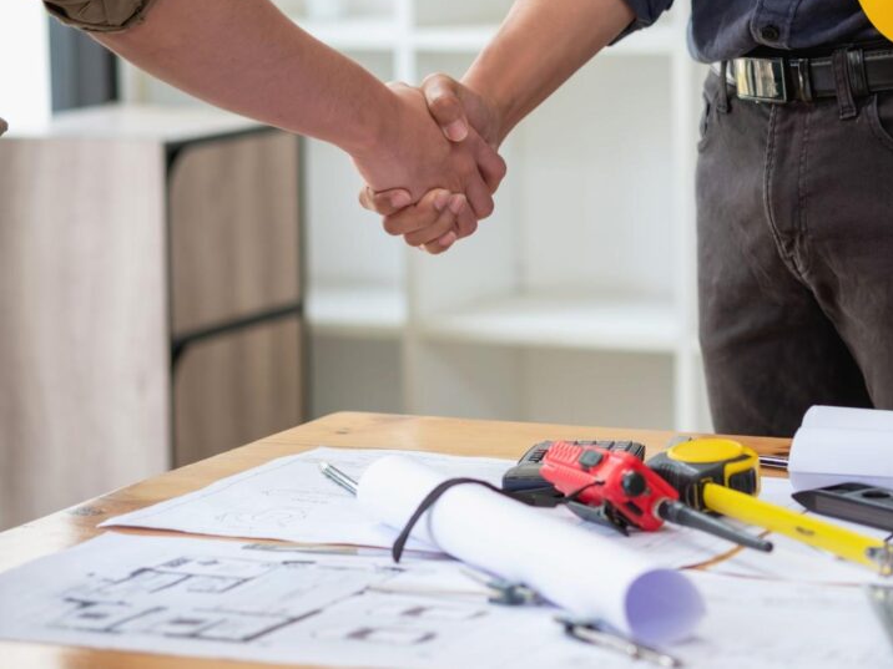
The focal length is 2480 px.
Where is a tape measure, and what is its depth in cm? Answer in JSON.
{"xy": [737, 500], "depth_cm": 184.1}
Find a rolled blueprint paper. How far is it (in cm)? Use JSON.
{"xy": [535, 551], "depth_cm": 170.5}
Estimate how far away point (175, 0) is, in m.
2.130
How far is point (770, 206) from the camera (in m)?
2.461
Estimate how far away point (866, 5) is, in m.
2.389
